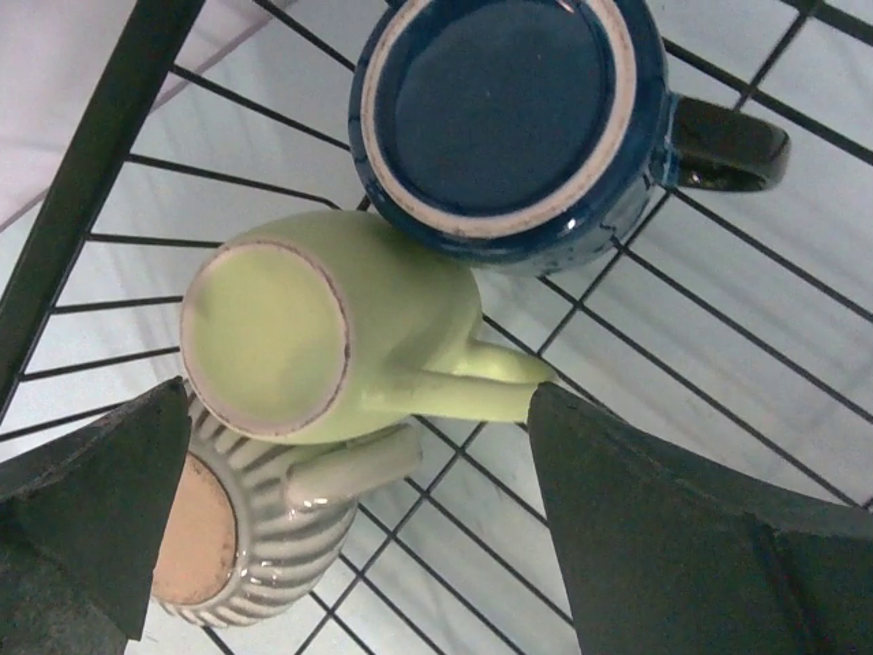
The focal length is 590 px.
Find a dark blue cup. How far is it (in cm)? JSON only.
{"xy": [521, 126], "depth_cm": 14.8}
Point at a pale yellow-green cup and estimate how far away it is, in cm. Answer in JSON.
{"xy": [332, 314], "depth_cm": 14.6}
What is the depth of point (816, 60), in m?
0.21
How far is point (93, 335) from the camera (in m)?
0.36
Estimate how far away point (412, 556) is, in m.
0.28
